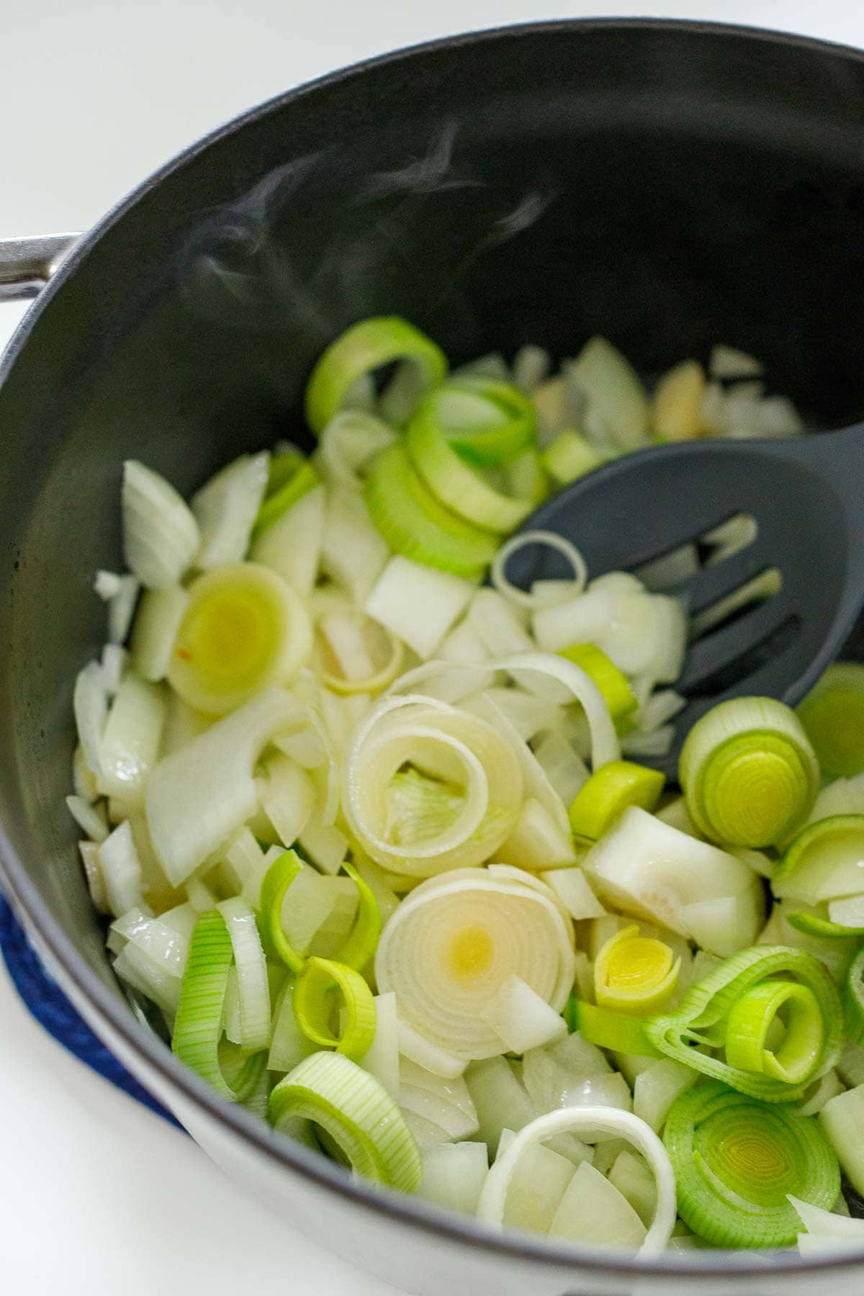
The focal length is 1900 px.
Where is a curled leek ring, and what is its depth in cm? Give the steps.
Location: (588, 1130)
Endpoints: (500, 1156), (674, 1174)
Span in pixels = sqrt((674 - 500)^2 + (1174 - 1156)^2) = 175 px
Actual span ≈ 2.7 cm
Depth = focal length * actual span / span in pixels = 1900 * 2.7 / 175 = 29.3 cm
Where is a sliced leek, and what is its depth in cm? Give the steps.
Location: (473, 954)
Endpoints: (385, 991), (559, 913)
Span in pixels = sqrt((559 - 385)^2 + (991 - 913)^2) = 191 px
Actual span ≈ 3.2 cm
Depth = focal length * actual span / span in pixels = 1900 * 3.2 / 191 = 31.8 cm
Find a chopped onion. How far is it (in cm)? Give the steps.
Location: (155, 528)
Endpoints: (136, 459), (170, 583)
Span in pixels = sqrt((170 - 136)^2 + (583 - 459)^2) = 129 px
Actual span ≈ 2.3 cm
Depth = focal length * actual span / span in pixels = 1900 * 2.3 / 129 = 33.9 cm
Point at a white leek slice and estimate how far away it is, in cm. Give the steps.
Location: (551, 673)
Endpoints: (411, 670), (610, 717)
Span in pixels = sqrt((610 - 411)^2 + (717 - 670)^2) = 204 px
Actual span ≈ 3.7 cm
Depth = focal length * actual span / span in pixels = 1900 * 3.7 / 204 = 34.5 cm
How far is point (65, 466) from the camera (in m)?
0.314
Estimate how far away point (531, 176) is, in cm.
34.7
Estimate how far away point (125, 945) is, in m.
0.309
